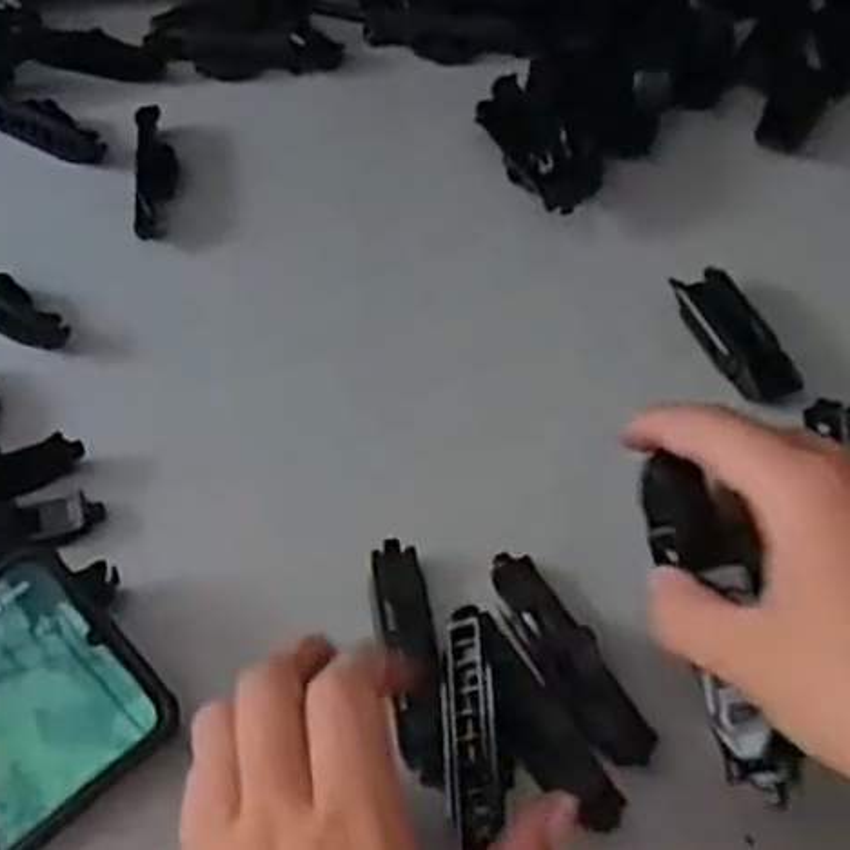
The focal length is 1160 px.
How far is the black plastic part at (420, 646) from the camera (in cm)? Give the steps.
Edges: (388, 538), (434, 788)
Physical size ≈ 8.4 cm
Apparent size = √((434 - 388)² + (788 - 538)²) = 254 px
Distance = focal length · physical size / apparent size = 1160 · 8.4 / 254 = 38.4 cm
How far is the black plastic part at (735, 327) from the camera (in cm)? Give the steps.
Edges: (674, 278), (772, 404)
Physical size ≈ 6.2 cm
Apparent size = √((772 - 674)² + (404 - 278)²) = 160 px
Distance = focal length · physical size / apparent size = 1160 · 6.2 / 160 = 45.0 cm
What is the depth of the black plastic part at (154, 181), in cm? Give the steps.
Edges: (156, 105), (156, 239)
Physical size ≈ 6.1 cm
Apparent size = 239 - 105 = 134 px
Distance = focal length · physical size / apparent size = 1160 · 6.1 / 134 = 52.8 cm
